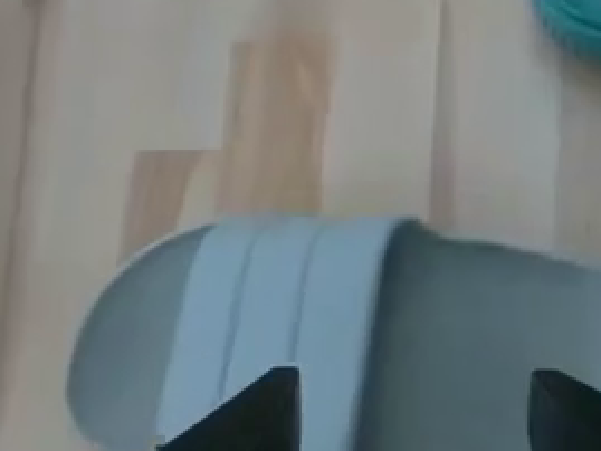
Question: Let me know the depth of the point at (222,97).
Answer: around 31.7 cm

Question: Out of the point at (16,347) and the point at (237,228), which is closer in?
Answer: the point at (237,228)

Question: How far would I have to move to get from the point at (16,347) to the point at (479,293) in a straight line?
Answer: around 20.7 cm

